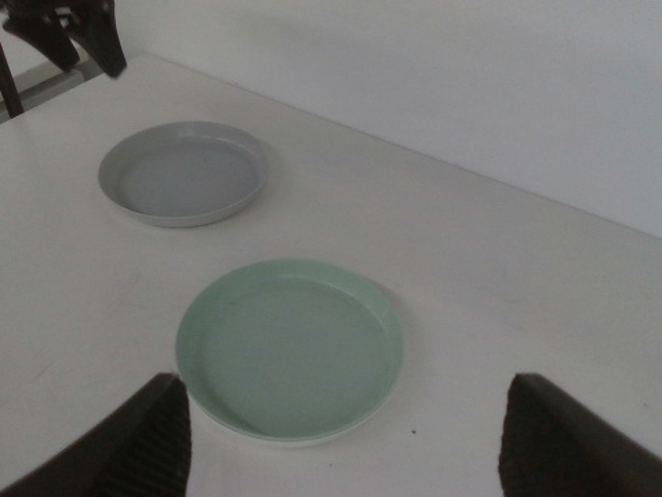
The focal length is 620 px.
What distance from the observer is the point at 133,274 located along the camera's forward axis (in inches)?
23.10

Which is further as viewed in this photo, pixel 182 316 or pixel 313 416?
pixel 182 316

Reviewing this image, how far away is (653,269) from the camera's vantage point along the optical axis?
61.1cm

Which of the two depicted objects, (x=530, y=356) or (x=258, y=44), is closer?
(x=530, y=356)

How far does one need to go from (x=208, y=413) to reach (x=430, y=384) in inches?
6.97

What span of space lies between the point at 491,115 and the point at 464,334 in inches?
10.29

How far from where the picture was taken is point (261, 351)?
518 mm

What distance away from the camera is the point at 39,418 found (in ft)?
1.535

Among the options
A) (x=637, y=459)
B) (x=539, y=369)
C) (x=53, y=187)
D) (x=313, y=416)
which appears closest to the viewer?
(x=637, y=459)

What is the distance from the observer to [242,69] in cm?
84.2

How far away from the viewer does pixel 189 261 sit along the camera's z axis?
1.971 ft

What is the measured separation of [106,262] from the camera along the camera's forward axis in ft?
1.959

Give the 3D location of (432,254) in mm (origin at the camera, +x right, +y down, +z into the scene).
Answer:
(100, 6, 619)

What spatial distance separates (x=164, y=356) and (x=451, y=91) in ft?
1.357

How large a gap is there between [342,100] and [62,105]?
37.1 centimetres

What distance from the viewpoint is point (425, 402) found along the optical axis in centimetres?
49.1

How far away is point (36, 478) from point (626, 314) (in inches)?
22.64

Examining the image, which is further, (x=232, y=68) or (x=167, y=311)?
(x=232, y=68)

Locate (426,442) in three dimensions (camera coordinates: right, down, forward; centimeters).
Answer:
(7.1, 14.4, 46.5)

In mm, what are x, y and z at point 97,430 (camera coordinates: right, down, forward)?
(-34, 26, 89)

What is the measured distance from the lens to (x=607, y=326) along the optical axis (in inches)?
21.85

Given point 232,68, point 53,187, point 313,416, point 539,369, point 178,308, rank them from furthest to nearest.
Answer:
point 232,68 > point 53,187 > point 178,308 > point 539,369 > point 313,416

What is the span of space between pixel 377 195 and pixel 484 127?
0.138m
